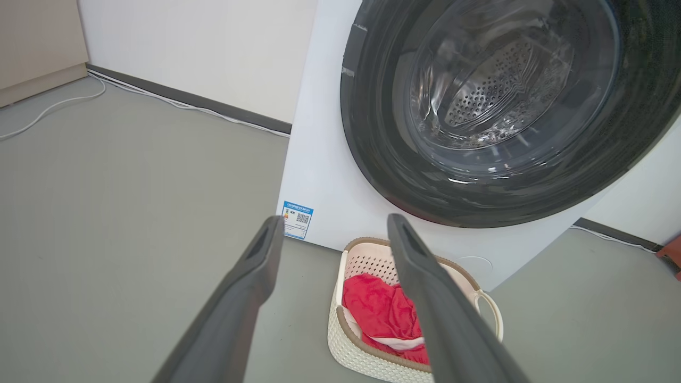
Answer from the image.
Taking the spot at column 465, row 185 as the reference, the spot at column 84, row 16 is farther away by 38.7 centimeters.
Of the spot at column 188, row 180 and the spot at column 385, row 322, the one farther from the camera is the spot at column 188, row 180.
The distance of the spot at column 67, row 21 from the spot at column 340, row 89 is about 116.7 centimeters.
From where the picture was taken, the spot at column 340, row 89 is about 41.0 centimeters away.
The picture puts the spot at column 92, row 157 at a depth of 72.7 centimeters.
